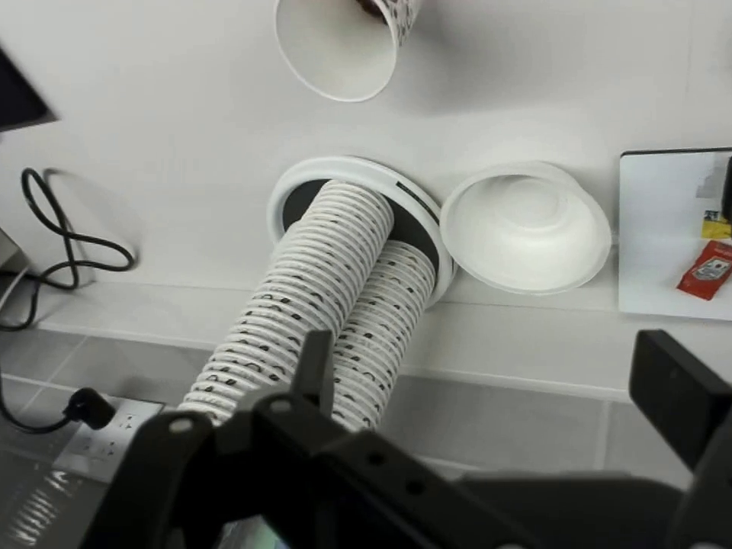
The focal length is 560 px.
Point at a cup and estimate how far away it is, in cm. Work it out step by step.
Pixel: (340, 35)
Endpoints: (280, 51), (399, 51)
Apparent size = 399 − 280 = 119 px
Real size ≈ 7.9 cm
Distance from the camera = focal length × real size ÷ apparent size = 560 × 7.9 ÷ 119 = 37.2 cm
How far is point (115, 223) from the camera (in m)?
0.85
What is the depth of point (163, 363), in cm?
86.4
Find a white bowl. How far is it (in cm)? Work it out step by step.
Pixel: (523, 222)
Endpoints: (443, 238), (607, 222)
Apparent size = √((607 − 443)² + (238 − 222)²) = 165 px
Real size ≈ 15.1 cm
Distance from the camera = focal length × real size ÷ apparent size = 560 × 15.1 ÷ 165 = 51.2 cm
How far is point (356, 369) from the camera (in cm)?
52.5
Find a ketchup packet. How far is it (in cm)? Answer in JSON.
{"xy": [723, 258], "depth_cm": 50.9}
